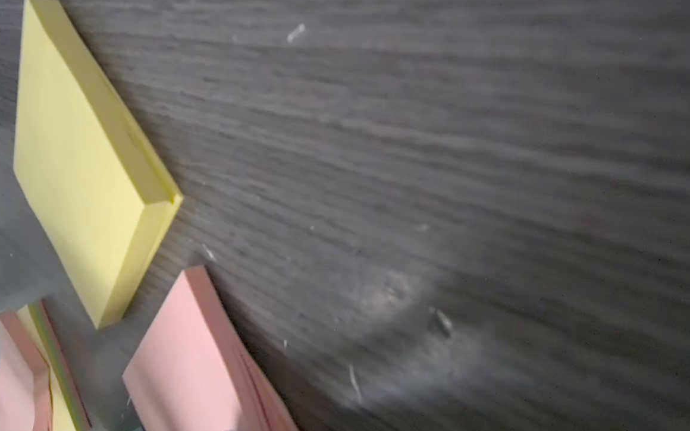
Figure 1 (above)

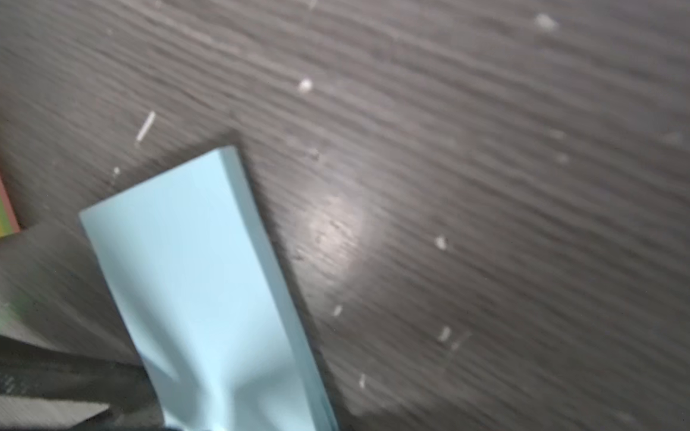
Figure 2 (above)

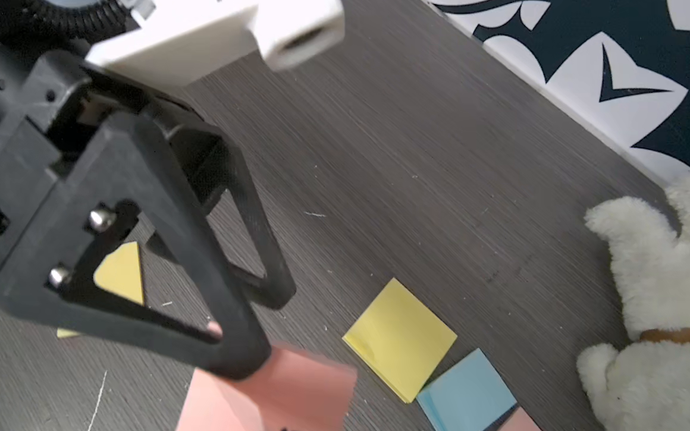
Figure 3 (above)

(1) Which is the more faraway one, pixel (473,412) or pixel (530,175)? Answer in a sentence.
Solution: Pixel (530,175) is deeper.
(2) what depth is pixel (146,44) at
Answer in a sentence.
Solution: That's 12.7cm.
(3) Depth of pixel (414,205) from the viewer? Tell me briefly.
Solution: 45.3cm, roughly.
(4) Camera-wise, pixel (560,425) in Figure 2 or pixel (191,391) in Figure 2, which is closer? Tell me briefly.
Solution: Looks like pixel (560,425) in Figure 2.
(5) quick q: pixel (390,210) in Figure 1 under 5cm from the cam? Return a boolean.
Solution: false
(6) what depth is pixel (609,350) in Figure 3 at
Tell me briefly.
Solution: Maybe 39.4cm.
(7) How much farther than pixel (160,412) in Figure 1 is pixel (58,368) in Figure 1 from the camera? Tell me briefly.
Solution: Roughly 7.2cm.
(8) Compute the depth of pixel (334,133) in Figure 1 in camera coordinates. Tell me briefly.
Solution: About 7.2cm from the camera.
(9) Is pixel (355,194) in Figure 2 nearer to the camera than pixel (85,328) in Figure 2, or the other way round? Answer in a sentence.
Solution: Pixel (355,194) in Figure 2 is closer to the camera.
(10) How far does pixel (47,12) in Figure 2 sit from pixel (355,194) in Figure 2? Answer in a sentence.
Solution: That's roughly 8.6cm.
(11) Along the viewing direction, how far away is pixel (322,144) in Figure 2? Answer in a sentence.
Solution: Its depth is about 7.5cm.
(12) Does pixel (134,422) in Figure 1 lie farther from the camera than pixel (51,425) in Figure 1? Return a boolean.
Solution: false
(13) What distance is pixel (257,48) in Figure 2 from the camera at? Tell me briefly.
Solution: 7.4cm or so.
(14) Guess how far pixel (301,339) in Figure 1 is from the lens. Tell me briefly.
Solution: About 9.0cm from the camera.
